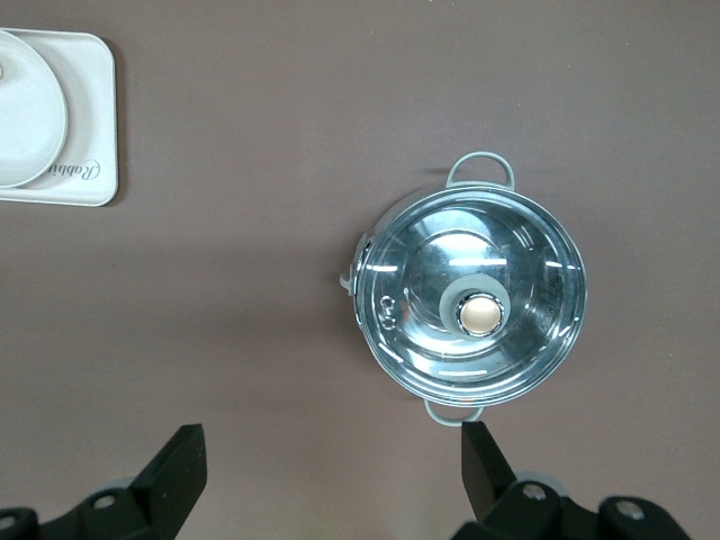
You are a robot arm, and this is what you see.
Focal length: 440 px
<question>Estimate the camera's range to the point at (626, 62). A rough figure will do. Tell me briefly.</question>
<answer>That's 534 millimeters.</answer>
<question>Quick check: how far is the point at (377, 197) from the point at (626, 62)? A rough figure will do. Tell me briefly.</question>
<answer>approx 349 millimeters</answer>
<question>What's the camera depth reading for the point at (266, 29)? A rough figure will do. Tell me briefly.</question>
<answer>The depth is 551 millimeters.</answer>
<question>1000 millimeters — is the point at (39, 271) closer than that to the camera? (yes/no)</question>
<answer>yes</answer>
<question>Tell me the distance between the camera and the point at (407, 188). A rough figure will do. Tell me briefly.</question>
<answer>Its depth is about 574 millimeters.</answer>
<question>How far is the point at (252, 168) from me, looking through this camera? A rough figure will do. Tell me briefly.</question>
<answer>It's 580 millimeters away.</answer>
